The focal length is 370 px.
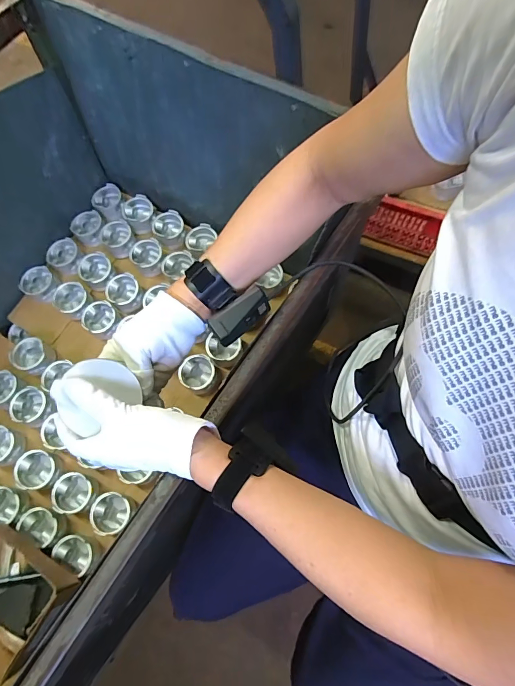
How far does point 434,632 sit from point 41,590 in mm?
681

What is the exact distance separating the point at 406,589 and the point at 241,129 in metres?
0.705

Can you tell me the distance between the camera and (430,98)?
234 millimetres

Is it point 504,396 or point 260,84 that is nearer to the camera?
point 504,396

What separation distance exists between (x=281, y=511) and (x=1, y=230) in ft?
2.966

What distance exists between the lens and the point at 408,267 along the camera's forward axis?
1079 mm

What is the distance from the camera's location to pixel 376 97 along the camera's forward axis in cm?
31.1

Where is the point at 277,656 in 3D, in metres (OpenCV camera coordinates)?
(0.048, 0.766, 0.822)

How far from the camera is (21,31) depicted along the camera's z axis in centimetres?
68.4

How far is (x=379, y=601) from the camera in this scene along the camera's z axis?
0.240 m

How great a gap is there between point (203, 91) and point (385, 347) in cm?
53.1

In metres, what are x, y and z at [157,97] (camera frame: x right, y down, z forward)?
(-0.186, -0.443, 0.725)

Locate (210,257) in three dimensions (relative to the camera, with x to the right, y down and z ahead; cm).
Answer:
(-5.3, -8.9, 41.4)

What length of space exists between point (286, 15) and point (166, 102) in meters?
0.256

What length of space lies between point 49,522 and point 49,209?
73.2 cm

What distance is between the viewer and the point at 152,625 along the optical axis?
852mm

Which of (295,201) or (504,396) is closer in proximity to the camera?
(504,396)

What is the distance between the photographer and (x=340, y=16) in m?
1.685

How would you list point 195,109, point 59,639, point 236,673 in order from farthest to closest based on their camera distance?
point 236,673, point 195,109, point 59,639

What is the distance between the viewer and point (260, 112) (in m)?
0.626

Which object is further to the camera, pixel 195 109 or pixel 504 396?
pixel 195 109

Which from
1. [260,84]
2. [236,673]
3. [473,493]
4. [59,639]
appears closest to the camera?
[473,493]

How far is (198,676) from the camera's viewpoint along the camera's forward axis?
78.6cm
